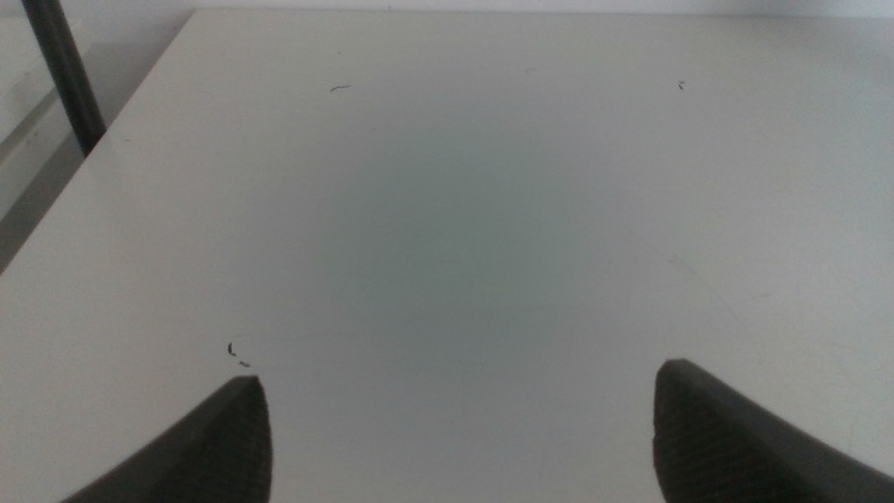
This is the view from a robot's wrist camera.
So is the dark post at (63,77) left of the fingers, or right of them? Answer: Left.
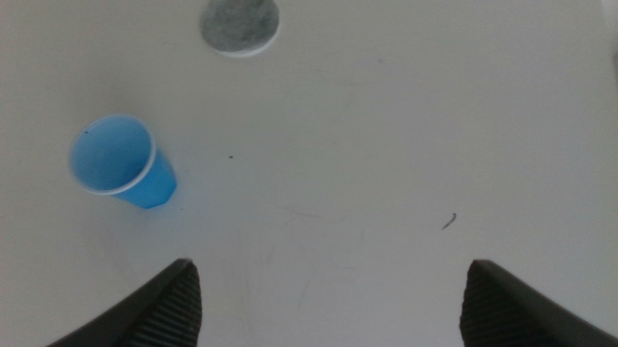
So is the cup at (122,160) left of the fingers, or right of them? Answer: Left.
